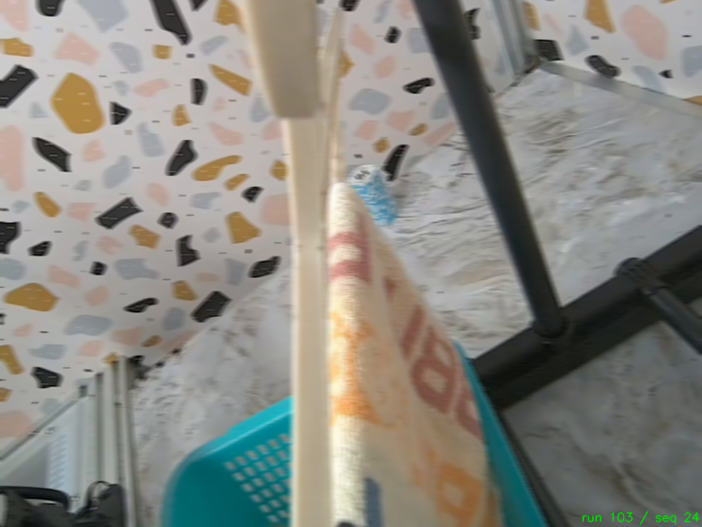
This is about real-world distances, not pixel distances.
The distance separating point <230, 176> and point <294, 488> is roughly 66 centimeters.
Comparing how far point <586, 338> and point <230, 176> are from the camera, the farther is point <230, 176>.
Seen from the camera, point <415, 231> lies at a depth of 65 centimeters.
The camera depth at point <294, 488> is 9 centimeters.
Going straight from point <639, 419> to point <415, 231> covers 31 centimeters.
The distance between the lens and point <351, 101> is 73 centimeters.
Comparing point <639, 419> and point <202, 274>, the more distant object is point <202, 274>.
